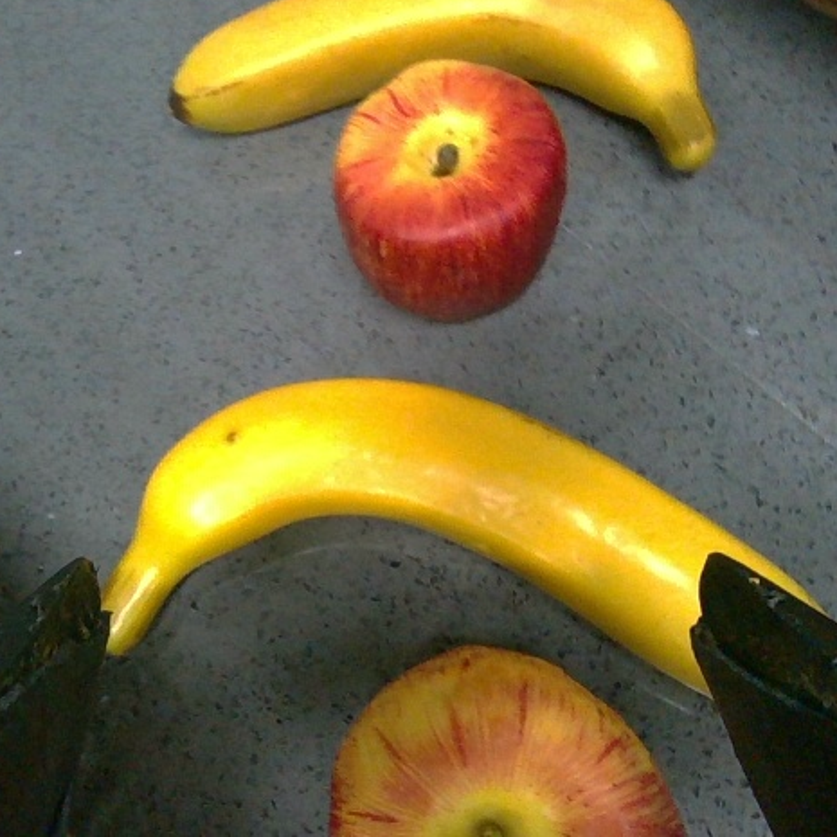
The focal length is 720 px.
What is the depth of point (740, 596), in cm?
8.9
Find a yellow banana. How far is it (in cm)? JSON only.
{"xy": [598, 36], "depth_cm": 23.7}
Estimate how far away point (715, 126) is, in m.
0.252
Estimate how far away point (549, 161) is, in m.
0.188
